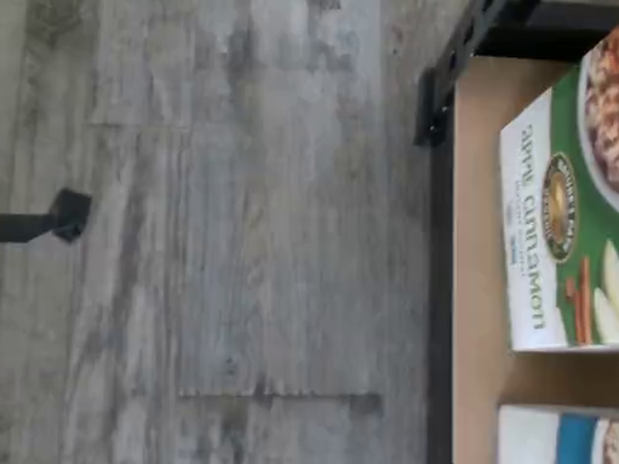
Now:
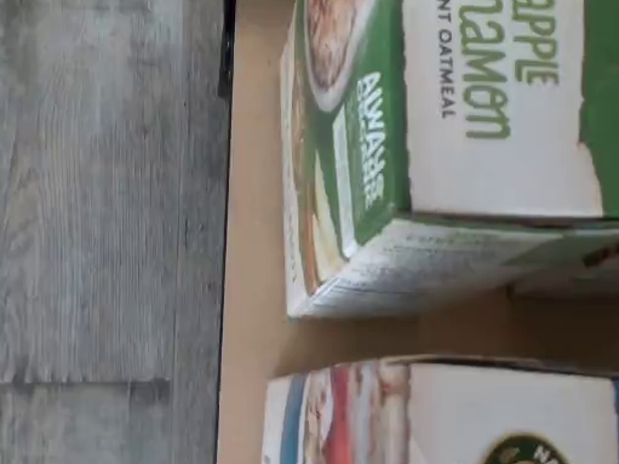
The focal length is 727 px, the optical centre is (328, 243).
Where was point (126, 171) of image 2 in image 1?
[338, 212]
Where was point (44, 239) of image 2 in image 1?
[273, 272]
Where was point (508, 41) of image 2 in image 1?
out of view
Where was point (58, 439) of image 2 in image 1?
[294, 443]
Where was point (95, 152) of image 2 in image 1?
[311, 196]
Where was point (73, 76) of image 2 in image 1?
[290, 130]
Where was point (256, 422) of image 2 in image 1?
[487, 439]
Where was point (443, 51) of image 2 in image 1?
out of view
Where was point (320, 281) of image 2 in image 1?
[601, 342]
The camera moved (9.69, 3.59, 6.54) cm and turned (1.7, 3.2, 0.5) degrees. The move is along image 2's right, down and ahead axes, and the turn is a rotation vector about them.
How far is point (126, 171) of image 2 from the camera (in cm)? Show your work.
Match in image 1: (338, 212)
Lens distortion: small
Without the rotation = (338, 212) rotated by (-1.7, -3.2, -0.5) degrees = (297, 234)
Disparity in x = 297 - 126 = 171 px
Pixels from centre = 297 - 328 = -31 px
Depth = (focal length * move right - pixels from centre * move ahead) / disparity = (727 * 9.69 - (-31) * 6.54) / 171 = (7044.63 - (-202.74)) / 171 = 7247.37 / 171 = 42.4 cm
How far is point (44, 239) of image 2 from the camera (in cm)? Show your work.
Match in image 1: (273, 272)
Lens distortion: small
Without the rotation = (273, 272) rotated by (-1.7, -3.2, -0.5) degrees = (232, 295)
Disparity in x = 232 - 44 = 188 px
Pixels from centre = 232 - 328 = -96 px
Depth = (focal length * move right - pixels from centre * move ahead) / disparity = (727 * 9.69 - (-96) * 6.54) / 188 = (7044.63 - (-627.84)) / 188 = 7672.47 / 188 = 40.8 cm
